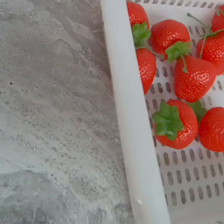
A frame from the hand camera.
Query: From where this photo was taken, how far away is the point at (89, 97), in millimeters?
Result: 270 mm.
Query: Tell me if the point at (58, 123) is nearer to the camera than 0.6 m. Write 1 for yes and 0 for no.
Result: 1
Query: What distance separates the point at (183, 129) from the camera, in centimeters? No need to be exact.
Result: 25 cm.
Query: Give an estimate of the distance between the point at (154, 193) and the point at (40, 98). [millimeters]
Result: 135 mm.
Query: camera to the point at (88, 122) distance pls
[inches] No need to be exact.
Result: 10 in.
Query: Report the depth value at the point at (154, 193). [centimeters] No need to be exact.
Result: 16 cm.
